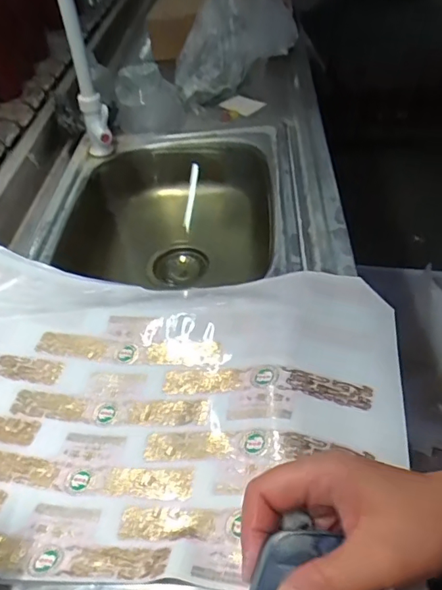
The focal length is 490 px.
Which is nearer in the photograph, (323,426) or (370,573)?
(370,573)

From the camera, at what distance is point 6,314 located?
0.56 metres

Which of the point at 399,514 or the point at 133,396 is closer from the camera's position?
the point at 399,514

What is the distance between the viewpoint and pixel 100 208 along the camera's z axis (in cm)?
90.0

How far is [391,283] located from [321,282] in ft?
2.14

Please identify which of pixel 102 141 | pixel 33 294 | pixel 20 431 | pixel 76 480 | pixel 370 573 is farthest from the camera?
pixel 102 141

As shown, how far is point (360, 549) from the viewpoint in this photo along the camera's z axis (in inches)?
8.80

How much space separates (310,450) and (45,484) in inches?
8.79

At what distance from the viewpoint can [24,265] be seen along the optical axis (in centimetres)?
62.6

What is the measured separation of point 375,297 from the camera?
52.7 centimetres

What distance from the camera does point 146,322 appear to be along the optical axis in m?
0.51

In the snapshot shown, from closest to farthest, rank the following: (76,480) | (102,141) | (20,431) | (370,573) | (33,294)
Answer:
(370,573), (76,480), (20,431), (33,294), (102,141)

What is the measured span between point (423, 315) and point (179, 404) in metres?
0.82

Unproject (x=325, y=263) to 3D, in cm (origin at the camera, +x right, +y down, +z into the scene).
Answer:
(12.2, -3.4, 58.3)

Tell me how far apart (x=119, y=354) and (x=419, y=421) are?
0.65 m

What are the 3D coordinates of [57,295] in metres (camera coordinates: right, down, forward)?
(-0.192, 0.003, 0.584)

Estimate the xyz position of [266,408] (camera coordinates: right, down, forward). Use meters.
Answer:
(0.039, 0.098, 0.415)

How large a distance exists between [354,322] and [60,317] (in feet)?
1.03

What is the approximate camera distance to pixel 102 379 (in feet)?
1.56

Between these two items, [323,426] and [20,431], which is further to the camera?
[20,431]

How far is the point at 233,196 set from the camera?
83.9 cm

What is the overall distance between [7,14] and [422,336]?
1085 mm

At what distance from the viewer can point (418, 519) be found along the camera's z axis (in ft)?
0.75
